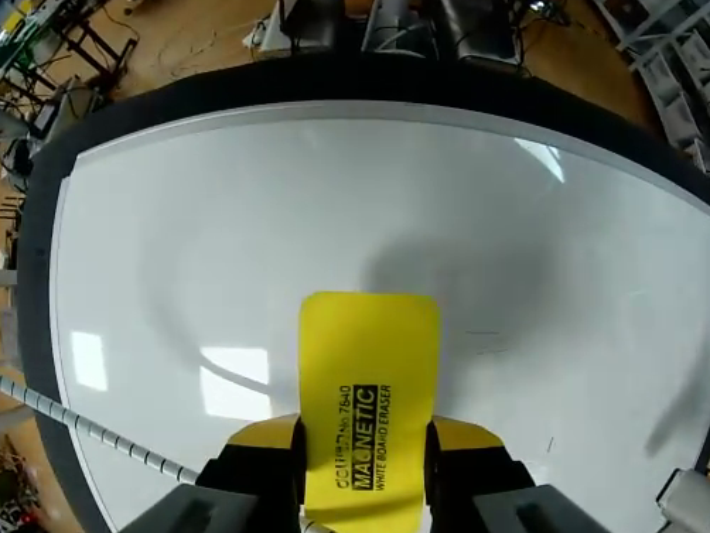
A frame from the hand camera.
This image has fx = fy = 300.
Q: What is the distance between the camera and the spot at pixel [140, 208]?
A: Approx. 180 mm.
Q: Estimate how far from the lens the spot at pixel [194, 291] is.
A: Approx. 174 mm.
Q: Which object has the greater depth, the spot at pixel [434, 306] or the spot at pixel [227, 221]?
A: The spot at pixel [227, 221].
